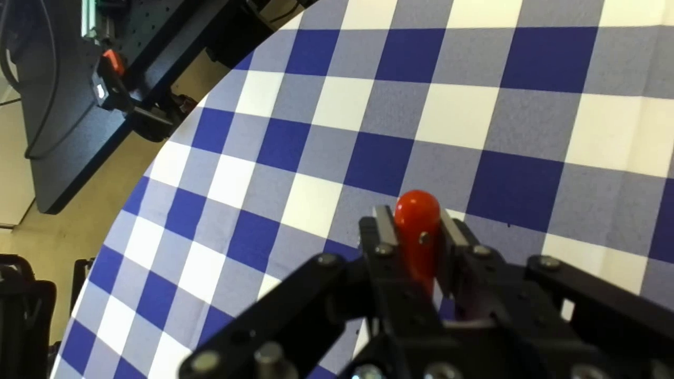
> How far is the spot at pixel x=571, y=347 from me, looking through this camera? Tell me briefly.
Maybe 7.9 cm.
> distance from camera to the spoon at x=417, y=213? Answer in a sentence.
It's roughly 15.3 cm from the lens.
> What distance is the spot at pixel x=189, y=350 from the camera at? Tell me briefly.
Roughly 32.0 cm.
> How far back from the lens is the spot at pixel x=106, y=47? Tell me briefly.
Estimated at 45.2 cm.
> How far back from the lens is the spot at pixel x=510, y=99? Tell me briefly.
Maybe 23.4 cm.
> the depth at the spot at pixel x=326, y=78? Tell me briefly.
Roughly 30.5 cm.
